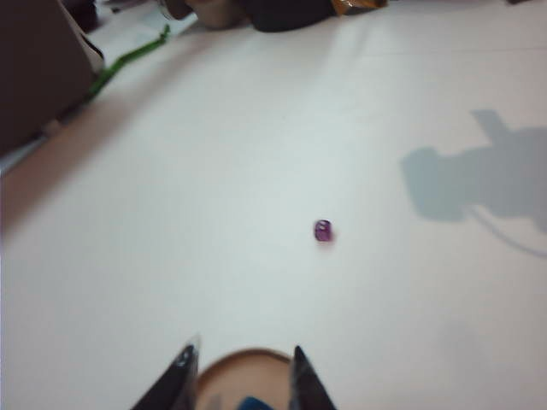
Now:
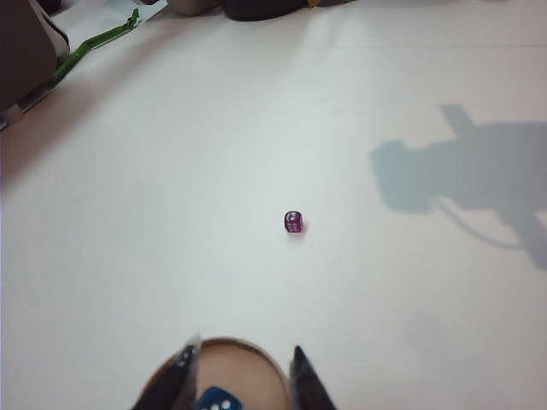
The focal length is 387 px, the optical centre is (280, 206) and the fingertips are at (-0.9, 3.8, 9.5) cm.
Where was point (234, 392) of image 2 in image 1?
[273, 405]
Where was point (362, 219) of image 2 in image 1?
[393, 227]
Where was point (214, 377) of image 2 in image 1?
[247, 387]
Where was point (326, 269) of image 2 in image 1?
[356, 278]
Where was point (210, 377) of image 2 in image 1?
[244, 387]
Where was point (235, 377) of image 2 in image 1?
[270, 388]
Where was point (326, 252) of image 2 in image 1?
[355, 260]
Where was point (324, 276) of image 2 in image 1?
[354, 285]
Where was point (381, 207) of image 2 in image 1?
[412, 215]
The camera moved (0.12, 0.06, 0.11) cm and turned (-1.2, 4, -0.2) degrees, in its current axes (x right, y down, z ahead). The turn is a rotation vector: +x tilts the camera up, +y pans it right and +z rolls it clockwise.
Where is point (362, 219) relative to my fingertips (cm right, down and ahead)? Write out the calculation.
Match in image 1: (393, 227)
Lens distortion: small
With the camera's turn undone = (393, 227) rotated by (1.2, -4, 0.2) degrees = (364, 219)
Disparity in x = 364 - 362 = 2 px, too small to triangulate
Estimated depth ≈ 28.8 cm
Right of the camera = (x - centre x) × depth / focal length = (362 - 280) × 28.8 / 387 = 6.1 cm
Down from the camera = (y - centre y) × depth / focal length = (219 - 206) × 28.8 / 387 = 1.0 cm
From the fingertips = (right, down, depth) - fingertips = (6.1, 1.0, 28.8) - (-0.9, 3.8, 9.5) = (7.0, -2.8, 19.3) cm
Between the fingers? no
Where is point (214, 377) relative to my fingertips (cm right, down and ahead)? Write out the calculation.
Match in image 1: (247, 387)
Lens distortion: small
With the camera's turn undone = (247, 387) rotated by (1.2, -4, 0.2) degrees = (219, 379)
Disparity in x = 219 - 214 = 5 px, too small to triangulate
Estimated depth ≈ 12.8 cm
Right of the camera = (x - centre x) × depth / focal length = (214 - 280) × 12.8 / 387 = -2.2 cm
Down from the camera = (y - centre y) × depth / focal length = (377 - 206) × 12.8 / 387 = 5.7 cm
From the fingertips = (right, down, depth) - fingertips = (-2.2, 5.7, 12.8) - (-0.9, 3.8, 9.5) = (-1.3, 1.9, 3.3) cm
Between the fingers? no
